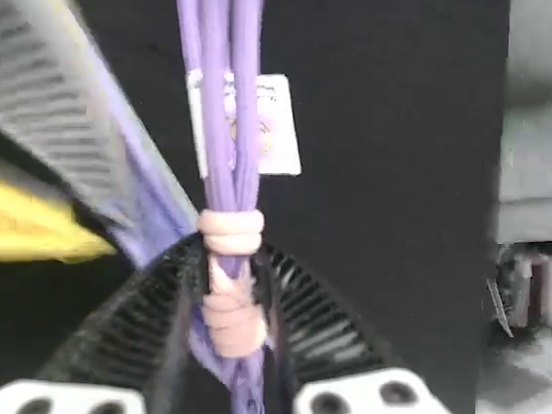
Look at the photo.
Which one is farther, camera-wise: the white tag at 274,124 or pixel 351,348?
A. the white tag at 274,124
B. pixel 351,348
A
In this picture, how far from the camera is pixel 134,9?
A. 0.179 m
B. 0.287 m
B
Which has more distance from the camera: the pink knot at 231,231 or pixel 426,78?
A. the pink knot at 231,231
B. pixel 426,78
B
